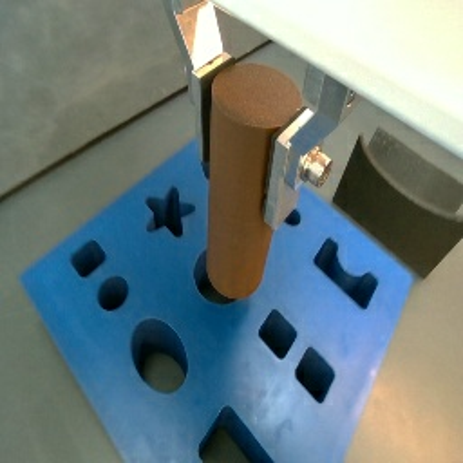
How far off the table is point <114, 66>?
Roughly 5 centimetres
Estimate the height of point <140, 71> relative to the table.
Roughly 3 centimetres
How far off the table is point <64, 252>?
Roughly 5 centimetres
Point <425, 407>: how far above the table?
Roughly 0 centimetres
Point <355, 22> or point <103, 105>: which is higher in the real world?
Point <355, 22>
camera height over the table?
Roughly 24 centimetres
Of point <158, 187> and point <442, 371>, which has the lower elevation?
Point <442, 371>
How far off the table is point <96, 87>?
Roughly 4 centimetres
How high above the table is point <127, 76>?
Roughly 4 centimetres
